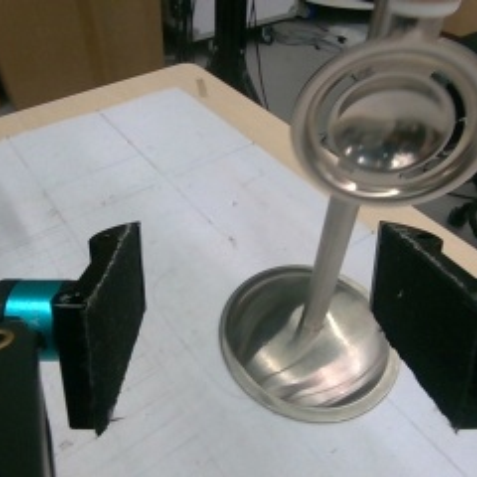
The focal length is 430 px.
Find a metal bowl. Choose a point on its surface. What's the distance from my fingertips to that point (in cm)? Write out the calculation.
Where the fingertips would meet: at (248, 263), depth ≈ 11.2 cm
Metal bowl: at (318, 380), depth ≈ 32.4 cm
Forward = object depth - fingertip depth = 32.4 - 11.2 = 21.2 cm
Right of the fingertips ≈ 7.0 cm
Down from the fingertips ≈ 10.1 cm
Total distance = sqrt(forward^2 + right^2 + down^2) = sqrt(21.2^2 + 7.0^2 + 10.1^2) = 24.5 cm
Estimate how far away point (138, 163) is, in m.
0.53
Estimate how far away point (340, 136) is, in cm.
21.0
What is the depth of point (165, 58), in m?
2.15
